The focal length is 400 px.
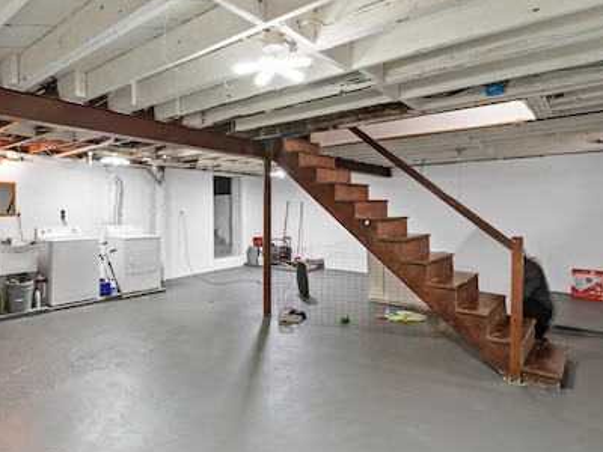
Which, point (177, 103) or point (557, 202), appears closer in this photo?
point (177, 103)

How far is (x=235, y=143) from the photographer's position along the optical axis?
4471mm

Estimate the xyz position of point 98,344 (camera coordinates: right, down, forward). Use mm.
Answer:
(-2079, 1206, 3862)

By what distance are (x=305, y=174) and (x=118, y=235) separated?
11.9 feet

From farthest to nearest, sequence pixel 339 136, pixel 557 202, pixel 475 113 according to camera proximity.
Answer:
pixel 557 202 → pixel 339 136 → pixel 475 113

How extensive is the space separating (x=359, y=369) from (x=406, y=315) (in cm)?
175

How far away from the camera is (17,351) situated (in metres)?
3.54

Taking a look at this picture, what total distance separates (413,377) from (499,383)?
627 mm

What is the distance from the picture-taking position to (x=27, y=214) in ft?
17.6

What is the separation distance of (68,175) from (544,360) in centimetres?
634

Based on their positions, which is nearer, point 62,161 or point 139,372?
point 139,372

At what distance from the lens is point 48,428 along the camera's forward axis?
2351mm

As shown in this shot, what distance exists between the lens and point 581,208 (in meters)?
6.84

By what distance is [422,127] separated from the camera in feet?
15.1

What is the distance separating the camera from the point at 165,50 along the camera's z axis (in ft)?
6.84

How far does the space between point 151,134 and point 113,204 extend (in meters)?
3.77

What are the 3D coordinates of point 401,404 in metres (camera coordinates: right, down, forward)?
(0.66, 1.24, 3.00)

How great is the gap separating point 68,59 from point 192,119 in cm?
185

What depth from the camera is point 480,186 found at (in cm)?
757

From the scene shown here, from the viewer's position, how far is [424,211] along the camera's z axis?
26.4 feet

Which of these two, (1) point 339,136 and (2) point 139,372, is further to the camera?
(1) point 339,136

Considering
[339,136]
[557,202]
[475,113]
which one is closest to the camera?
[475,113]

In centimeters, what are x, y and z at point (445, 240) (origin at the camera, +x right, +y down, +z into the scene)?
(253, 24, 788)
